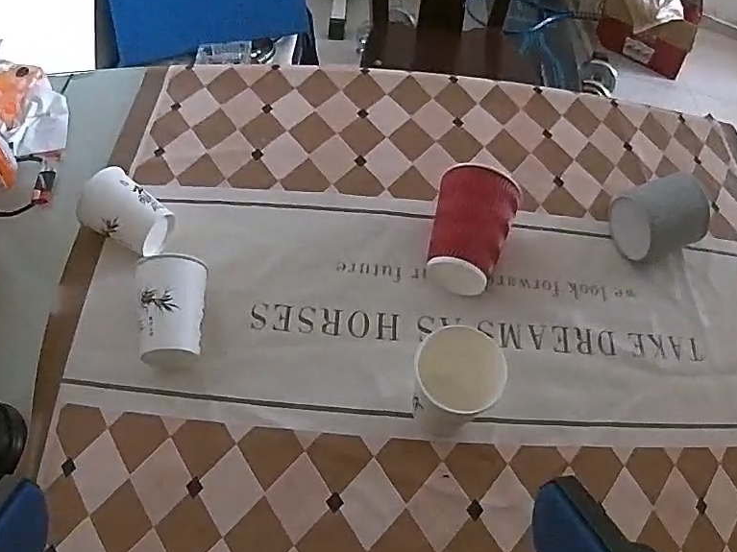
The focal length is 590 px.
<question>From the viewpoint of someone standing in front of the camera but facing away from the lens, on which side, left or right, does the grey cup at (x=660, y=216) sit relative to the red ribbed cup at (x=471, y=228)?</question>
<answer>Right</answer>
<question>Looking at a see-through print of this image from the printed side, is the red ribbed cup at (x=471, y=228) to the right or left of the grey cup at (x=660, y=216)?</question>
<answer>Left</answer>
